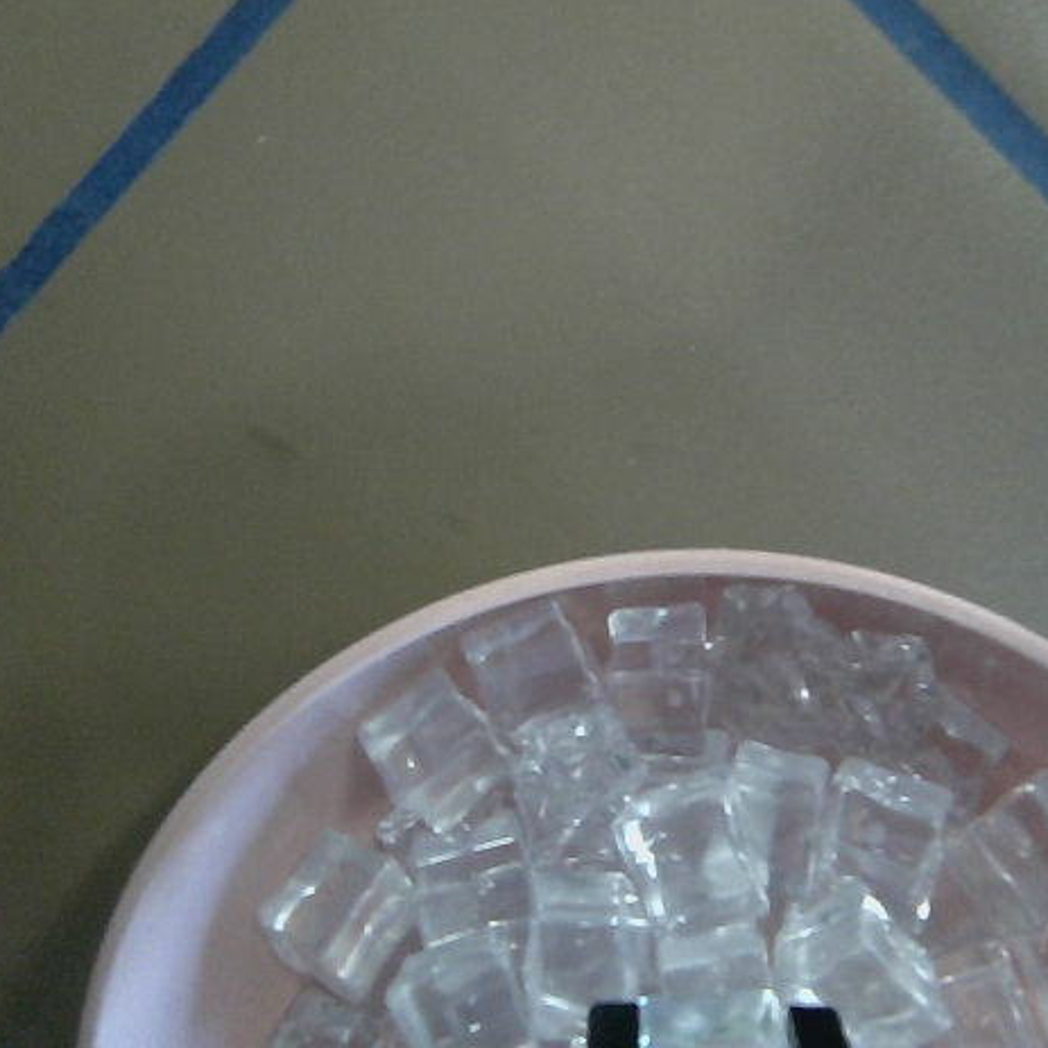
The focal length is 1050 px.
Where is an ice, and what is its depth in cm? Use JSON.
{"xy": [338, 917], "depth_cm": 21.3}
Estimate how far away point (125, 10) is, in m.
0.24
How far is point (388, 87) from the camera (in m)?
0.24
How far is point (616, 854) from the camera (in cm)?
20.1
